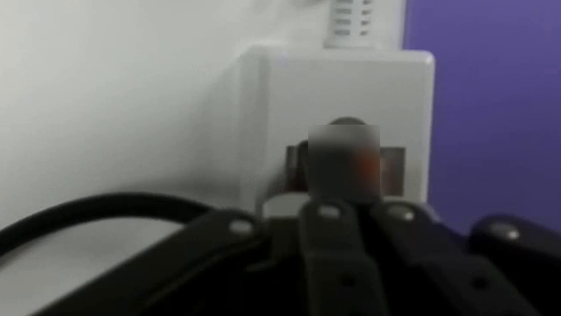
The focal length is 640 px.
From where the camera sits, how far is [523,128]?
0.734ft

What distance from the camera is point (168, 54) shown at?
0.20 m

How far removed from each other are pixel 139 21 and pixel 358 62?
0.227ft

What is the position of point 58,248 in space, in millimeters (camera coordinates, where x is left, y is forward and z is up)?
(71, 198, -29)

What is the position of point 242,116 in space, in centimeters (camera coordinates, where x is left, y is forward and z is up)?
(1.2, 20.3, 1.3)

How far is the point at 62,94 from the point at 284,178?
75 millimetres

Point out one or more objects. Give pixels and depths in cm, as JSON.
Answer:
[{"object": "red-orange switch", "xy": [366, 165], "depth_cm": 15.7}]

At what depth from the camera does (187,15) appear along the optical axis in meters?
0.19

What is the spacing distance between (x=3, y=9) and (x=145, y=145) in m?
0.06

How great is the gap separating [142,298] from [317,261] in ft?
0.09

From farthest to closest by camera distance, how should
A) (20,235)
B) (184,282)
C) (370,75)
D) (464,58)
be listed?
(464,58), (20,235), (370,75), (184,282)

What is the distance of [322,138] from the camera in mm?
172

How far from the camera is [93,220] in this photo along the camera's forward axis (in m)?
0.20

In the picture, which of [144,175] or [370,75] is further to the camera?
[144,175]

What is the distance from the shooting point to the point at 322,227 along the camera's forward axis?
0.408 feet

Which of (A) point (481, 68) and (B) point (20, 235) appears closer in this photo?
(B) point (20, 235)

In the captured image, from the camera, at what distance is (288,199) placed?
0.520 feet

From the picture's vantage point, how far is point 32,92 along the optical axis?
18.8 centimetres
